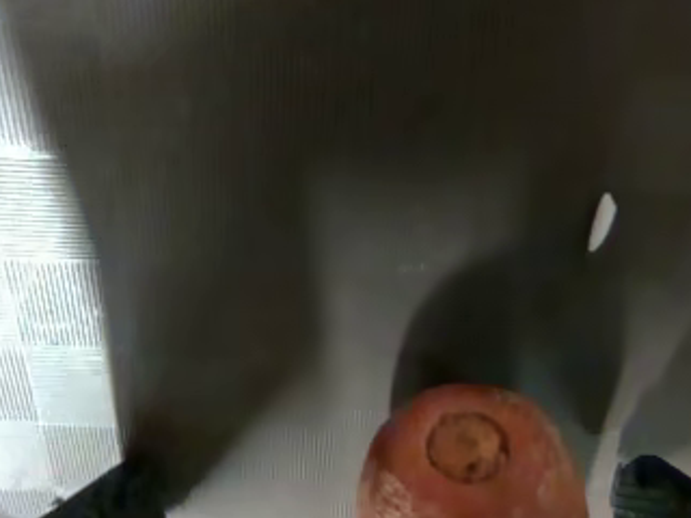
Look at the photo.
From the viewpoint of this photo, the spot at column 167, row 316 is 8.3 centimetres away.
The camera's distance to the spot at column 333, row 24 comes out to 6.4 centimetres.
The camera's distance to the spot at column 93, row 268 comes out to 7.9 centimetres.
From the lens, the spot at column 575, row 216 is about 7.7 centimetres away.
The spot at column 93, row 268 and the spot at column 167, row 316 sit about 1.0 centimetres from each other.
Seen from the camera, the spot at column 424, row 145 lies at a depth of 7.2 centimetres.
